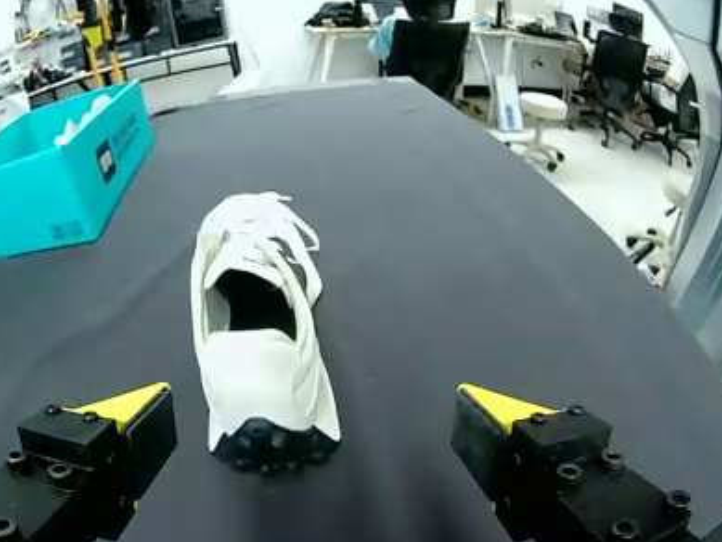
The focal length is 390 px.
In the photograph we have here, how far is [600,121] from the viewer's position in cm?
294.9

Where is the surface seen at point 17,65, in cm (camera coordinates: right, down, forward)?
(-282.9, -168.9, 197.4)

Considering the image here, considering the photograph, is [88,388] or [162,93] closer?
[88,388]

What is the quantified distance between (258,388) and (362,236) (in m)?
0.268

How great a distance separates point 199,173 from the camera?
0.565 meters

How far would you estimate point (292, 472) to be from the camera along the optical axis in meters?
0.236

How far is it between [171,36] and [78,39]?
3.023 feet

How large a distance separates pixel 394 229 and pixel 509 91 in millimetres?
2708

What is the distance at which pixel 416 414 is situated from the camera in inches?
10.79

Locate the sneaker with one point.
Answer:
[260, 327]

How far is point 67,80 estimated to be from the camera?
1.947 metres

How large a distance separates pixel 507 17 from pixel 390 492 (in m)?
3.583

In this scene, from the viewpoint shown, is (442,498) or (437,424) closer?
(442,498)

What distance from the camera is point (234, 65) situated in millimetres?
2556

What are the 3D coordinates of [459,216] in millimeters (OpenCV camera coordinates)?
(122, -66, 469)

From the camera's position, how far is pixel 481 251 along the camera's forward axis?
16.44 inches

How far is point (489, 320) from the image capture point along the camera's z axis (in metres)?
0.343

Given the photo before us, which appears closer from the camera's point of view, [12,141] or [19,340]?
[19,340]
